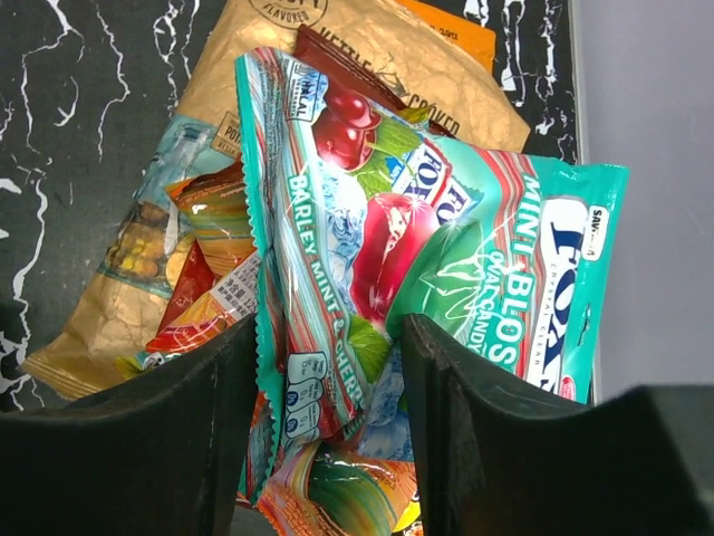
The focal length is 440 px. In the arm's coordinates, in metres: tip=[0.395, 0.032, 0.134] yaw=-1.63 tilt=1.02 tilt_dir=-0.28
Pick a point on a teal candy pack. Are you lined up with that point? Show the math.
Teal candy pack: pixel (446, 257)
Going straight down, the gripper lands at: (334, 321)
Gap right in the image: about 0.031 m
Gap up in the image: about 0.021 m
Image right, in the arm's axes = (cos(yaw), sin(yaw)) = (cos(-1.63), sin(-1.63)) = (-0.059, -0.998)
Image up, in the arm's axes = (-sin(yaw), cos(yaw)) = (0.998, -0.059)
Move = gap right * image right + gap up * image up = 0.031 * (-0.059, -0.998) + 0.021 * (0.998, -0.059) = (0.019, -0.032) m
Target = tip + move = (0.395, 0.032) + (0.019, -0.032) = (0.414, 0.000) m
Length of the move = sqrt(0.019^2 + (-0.032)^2) = 0.037 m
Lined up (within 0.02 m)? 0.037 >= 0.02, so no
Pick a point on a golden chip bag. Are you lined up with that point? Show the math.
Golden chip bag: pixel (457, 78)
Going straight down, the gripper lands at: (334, 321)
Gap right in the image: about 0.107 m
Gap up in the image: about 0.152 m
Image right, in the arm's axes = (cos(yaw), sin(yaw)) = (cos(-1.63), sin(-1.63)) = (-0.059, -0.998)
Image up, in the arm's axes = (-sin(yaw), cos(yaw)) = (0.998, -0.059)
Move = gap right * image right + gap up * image up = 0.107 * (-0.059, -0.998) + 0.152 * (0.998, -0.059) = (0.145, -0.116) m
Target = tip + move = (0.395, 0.032) + (0.145, -0.116) = (0.540, -0.084) m
Length of the move = sqrt(0.145^2 + (-0.116)^2) = 0.186 m
Lined up (within 0.02 m)? 0.186 >= 0.02, so no
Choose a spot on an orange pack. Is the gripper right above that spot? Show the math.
Orange pack: pixel (232, 240)
Going straight down, the gripper lands at: (334, 321)
Gap right in the image: about -0.030 m
Gap up in the image: about 0.034 m
Image right, in the arm's axes = (cos(yaw), sin(yaw)) = (cos(-1.63), sin(-1.63)) = (-0.059, -0.998)
Image up, in the arm's axes = (-sin(yaw), cos(yaw)) = (0.998, -0.059)
Move = gap right * image right + gap up * image up = -0.030 * (-0.059, -0.998) + 0.034 * (0.998, -0.059) = (0.036, 0.028) m
Target = tip + move = (0.395, 0.032) + (0.036, 0.028) = (0.431, 0.060) m
Length of the move = sqrt(0.036^2 + 0.028^2) = 0.046 m
Lined up (within 0.02 m)? 0.046 >= 0.02, so no
